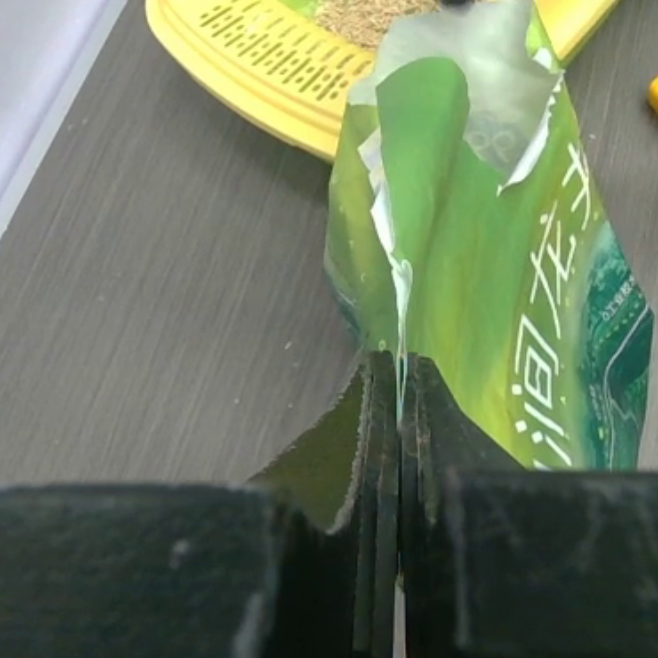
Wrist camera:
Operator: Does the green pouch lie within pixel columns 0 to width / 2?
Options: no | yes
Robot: no
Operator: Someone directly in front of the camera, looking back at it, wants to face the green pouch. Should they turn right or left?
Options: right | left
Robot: left
